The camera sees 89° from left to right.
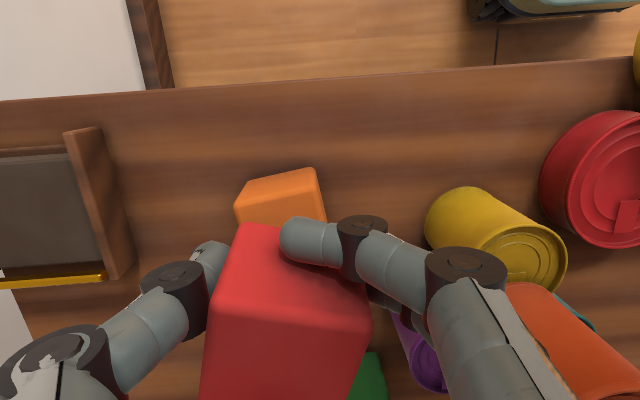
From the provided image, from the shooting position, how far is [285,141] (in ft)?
0.73

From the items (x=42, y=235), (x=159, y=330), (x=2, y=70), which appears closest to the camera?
(x=159, y=330)

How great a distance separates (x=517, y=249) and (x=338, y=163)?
0.12 meters

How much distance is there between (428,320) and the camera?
71 mm

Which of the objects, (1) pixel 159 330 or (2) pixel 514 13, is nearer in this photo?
(1) pixel 159 330

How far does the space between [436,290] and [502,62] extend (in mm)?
1116

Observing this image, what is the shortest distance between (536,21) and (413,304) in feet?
3.65

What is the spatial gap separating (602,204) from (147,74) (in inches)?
37.51

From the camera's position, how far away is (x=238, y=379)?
0.339 ft

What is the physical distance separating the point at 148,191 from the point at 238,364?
0.17 m

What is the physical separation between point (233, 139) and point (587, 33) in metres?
1.19

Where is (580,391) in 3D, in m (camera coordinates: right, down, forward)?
(0.099, 0.073, 0.125)

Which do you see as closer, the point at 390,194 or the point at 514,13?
the point at 390,194

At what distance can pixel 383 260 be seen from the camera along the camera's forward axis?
3.42 inches

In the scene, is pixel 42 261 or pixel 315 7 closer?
pixel 42 261

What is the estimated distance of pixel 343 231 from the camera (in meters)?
0.10

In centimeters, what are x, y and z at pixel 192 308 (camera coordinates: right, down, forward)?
(-3.8, 3.2, 9.8)

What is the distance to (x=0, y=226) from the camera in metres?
0.21

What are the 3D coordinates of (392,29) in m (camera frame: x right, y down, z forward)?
(0.205, -0.482, 0.927)

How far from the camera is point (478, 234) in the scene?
7.27 inches

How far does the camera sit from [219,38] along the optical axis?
91.8 centimetres

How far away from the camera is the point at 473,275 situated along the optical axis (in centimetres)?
7.1

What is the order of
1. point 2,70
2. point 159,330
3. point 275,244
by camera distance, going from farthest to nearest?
point 2,70 → point 275,244 → point 159,330
